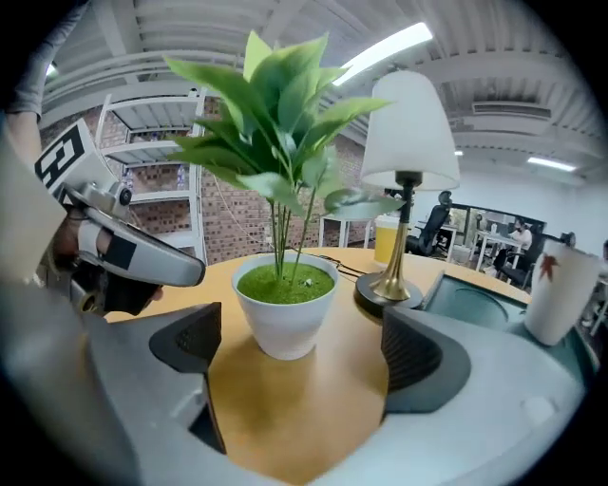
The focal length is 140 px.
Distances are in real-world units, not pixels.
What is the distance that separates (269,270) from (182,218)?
1894 millimetres

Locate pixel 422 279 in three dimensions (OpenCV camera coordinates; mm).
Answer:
(313, 106, 302)

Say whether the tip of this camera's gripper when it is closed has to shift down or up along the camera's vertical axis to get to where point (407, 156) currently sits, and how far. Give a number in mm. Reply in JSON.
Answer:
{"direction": "up", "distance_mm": 153}

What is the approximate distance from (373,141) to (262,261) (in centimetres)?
22.6

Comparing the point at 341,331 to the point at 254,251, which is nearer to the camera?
the point at 341,331

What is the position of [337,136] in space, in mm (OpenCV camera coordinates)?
(699, -1933, 2360)

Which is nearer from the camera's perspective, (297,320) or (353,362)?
(297,320)

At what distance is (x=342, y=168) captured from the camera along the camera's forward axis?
2.58m

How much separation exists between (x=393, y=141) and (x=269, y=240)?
81.28 inches

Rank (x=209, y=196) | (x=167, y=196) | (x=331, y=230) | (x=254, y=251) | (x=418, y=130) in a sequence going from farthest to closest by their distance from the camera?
(x=331, y=230)
(x=254, y=251)
(x=209, y=196)
(x=167, y=196)
(x=418, y=130)

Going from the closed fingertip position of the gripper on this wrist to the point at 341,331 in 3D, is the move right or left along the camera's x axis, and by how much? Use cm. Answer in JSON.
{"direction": "right", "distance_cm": 6.3}

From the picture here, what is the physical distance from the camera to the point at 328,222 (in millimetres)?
2648

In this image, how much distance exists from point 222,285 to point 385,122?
1.330 ft

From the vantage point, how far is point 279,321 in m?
0.10

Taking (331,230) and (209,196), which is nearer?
(209,196)

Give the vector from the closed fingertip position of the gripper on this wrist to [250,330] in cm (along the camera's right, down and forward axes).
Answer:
(-6.2, 7.4, 6.8)

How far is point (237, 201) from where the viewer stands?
176.8cm

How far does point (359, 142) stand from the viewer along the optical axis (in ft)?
8.67

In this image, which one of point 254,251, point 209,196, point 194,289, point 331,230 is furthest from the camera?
point 331,230

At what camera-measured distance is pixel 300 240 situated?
241.2 centimetres

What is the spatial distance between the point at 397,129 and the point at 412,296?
26.0 cm

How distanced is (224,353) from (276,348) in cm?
7.3

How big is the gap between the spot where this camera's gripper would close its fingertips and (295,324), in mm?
15

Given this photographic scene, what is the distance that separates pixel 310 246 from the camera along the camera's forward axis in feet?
8.37

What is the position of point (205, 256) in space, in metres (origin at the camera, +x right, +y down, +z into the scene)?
(-1.222, 0.235, 1.668)

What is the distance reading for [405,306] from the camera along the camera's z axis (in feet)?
0.61

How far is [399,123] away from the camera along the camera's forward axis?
0.14 meters
